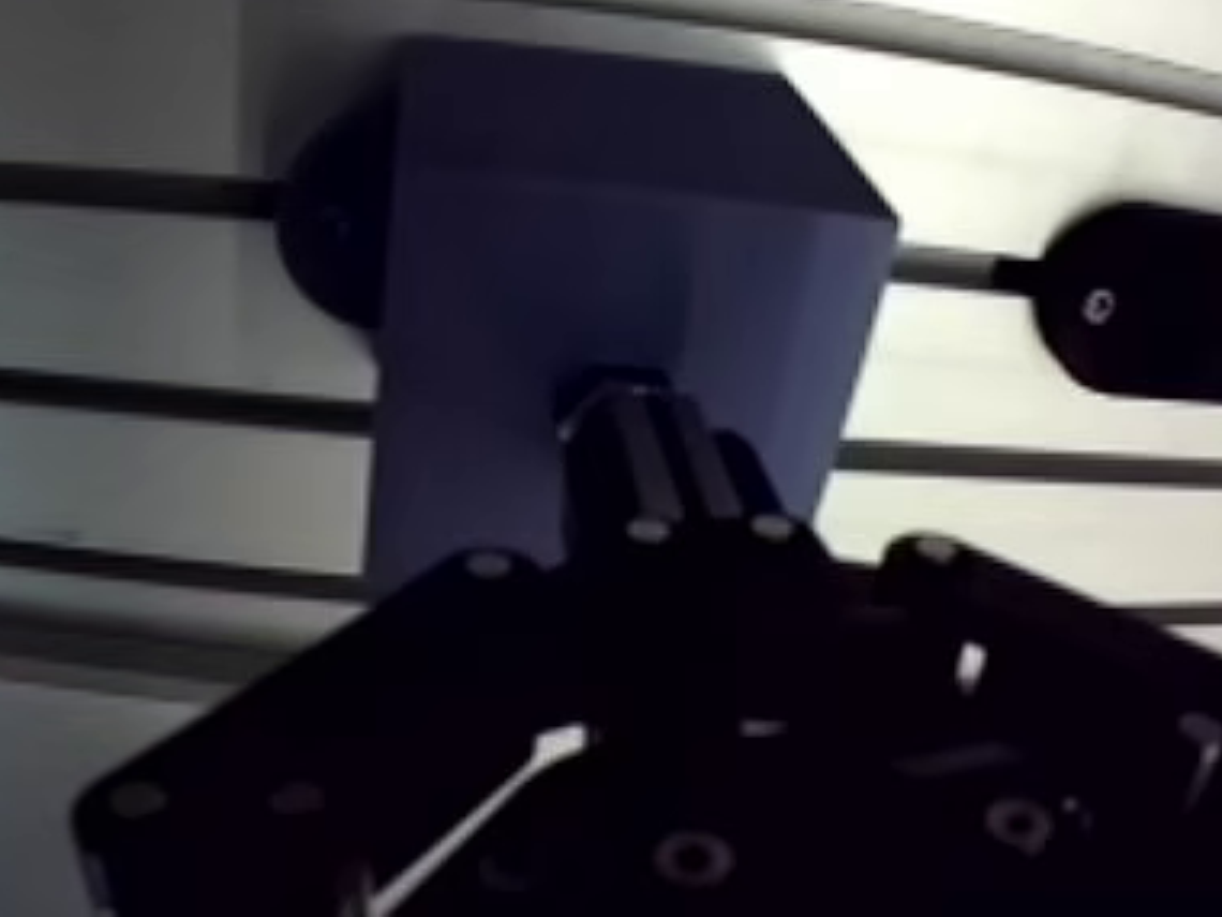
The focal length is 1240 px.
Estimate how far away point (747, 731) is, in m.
0.099
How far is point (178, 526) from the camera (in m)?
0.286
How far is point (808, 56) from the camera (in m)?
0.230
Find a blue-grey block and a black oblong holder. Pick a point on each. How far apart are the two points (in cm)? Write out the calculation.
Blue-grey block: at (641, 220), depth ≈ 17.2 cm
Black oblong holder: at (1210, 310), depth ≈ 23.1 cm
Gap in the image plane ≈ 14.1 cm
Depth gap = 23.1 − 17.2 = 5.9 cm
Total distance = √(gap in the image plane² + depth gap²) = √(14.1² + 5.9²) = 15.3 cm
